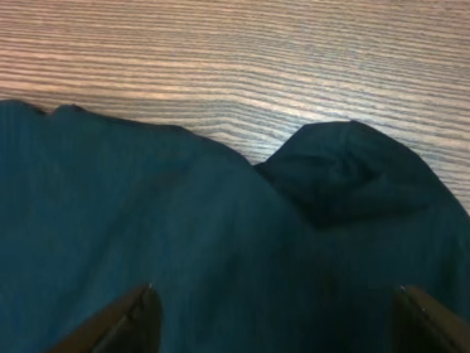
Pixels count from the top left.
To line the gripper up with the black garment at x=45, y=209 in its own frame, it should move 139 mm left and 62 mm down.
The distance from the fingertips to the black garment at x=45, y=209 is 206 mm.
